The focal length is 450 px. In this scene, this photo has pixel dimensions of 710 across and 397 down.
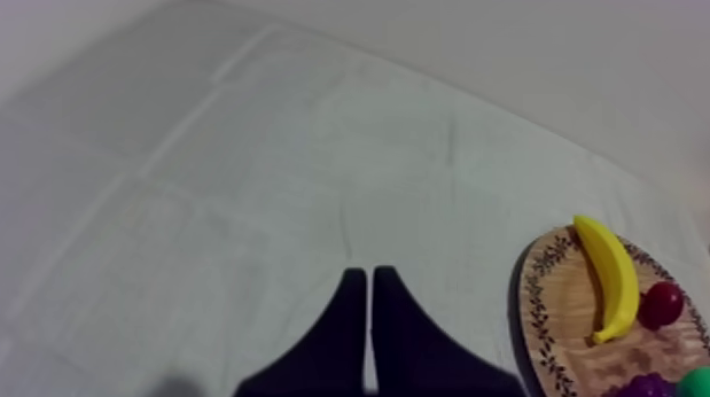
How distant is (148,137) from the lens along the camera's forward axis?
0.415 m

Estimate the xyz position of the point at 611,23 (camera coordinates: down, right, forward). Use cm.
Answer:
(-25.4, 36.9, 52.5)

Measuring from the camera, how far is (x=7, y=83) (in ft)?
1.261

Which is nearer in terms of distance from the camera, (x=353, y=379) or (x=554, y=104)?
(x=353, y=379)

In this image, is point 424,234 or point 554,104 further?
point 554,104

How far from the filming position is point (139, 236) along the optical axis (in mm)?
331

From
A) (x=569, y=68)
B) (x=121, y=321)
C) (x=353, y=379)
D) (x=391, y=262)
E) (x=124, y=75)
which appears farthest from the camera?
(x=569, y=68)

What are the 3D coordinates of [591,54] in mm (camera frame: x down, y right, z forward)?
(-214, 347, 563)

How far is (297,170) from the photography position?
0.434m

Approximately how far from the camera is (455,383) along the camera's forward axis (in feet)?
0.210

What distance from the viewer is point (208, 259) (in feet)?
1.095

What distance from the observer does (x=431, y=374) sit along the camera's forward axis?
0.224ft

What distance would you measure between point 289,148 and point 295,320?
0.201 m

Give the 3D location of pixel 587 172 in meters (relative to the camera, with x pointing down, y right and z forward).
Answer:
(-0.039, 0.342, 0.589)

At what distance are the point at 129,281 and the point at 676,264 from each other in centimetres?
65.6

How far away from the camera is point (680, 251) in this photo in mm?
529

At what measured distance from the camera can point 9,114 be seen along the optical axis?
0.381 meters

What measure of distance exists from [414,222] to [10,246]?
370 millimetres

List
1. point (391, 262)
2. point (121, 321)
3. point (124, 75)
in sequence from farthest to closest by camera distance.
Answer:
point (124, 75) > point (391, 262) > point (121, 321)

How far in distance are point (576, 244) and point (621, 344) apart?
0.128 m

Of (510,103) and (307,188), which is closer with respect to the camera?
(307,188)

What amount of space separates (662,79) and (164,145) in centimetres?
69.0

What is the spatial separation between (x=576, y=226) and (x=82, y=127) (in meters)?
0.547
